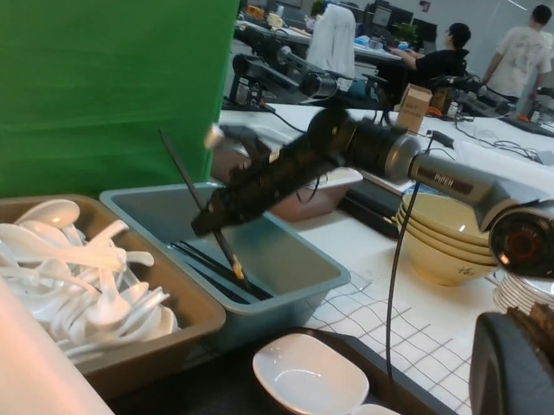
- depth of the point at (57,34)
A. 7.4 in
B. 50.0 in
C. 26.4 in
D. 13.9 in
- C.
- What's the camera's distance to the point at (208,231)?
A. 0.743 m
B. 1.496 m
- A.
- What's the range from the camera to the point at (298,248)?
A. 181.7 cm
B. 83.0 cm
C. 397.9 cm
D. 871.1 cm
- B.
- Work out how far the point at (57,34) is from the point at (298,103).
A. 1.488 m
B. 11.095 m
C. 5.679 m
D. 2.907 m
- A.
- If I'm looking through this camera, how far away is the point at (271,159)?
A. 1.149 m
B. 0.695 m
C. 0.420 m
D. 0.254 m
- B.
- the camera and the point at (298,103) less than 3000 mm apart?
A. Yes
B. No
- A.
